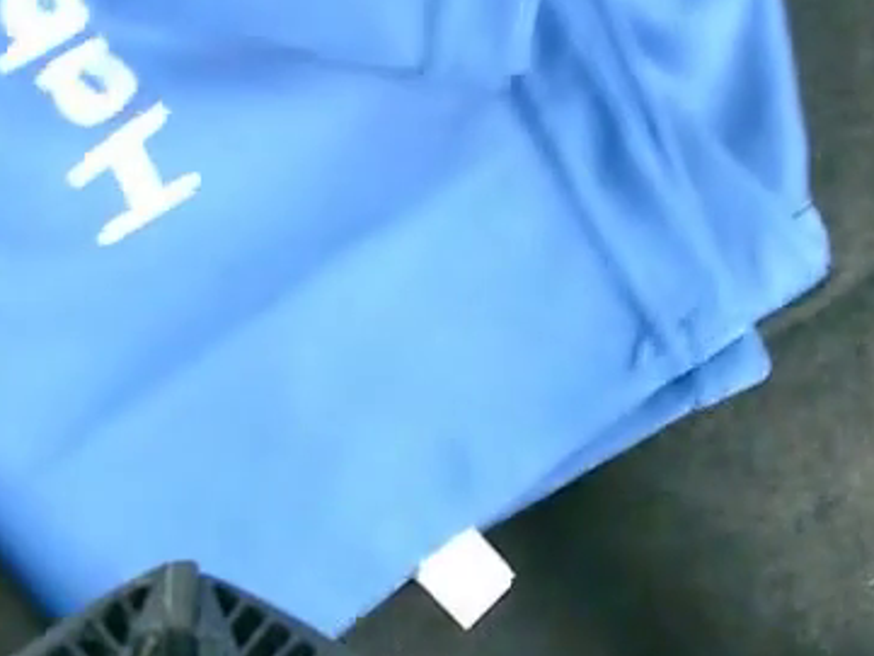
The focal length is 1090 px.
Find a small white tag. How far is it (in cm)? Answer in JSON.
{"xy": [466, 577], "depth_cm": 22.5}
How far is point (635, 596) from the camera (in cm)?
22.5
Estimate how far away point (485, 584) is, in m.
0.225
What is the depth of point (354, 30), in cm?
20.6
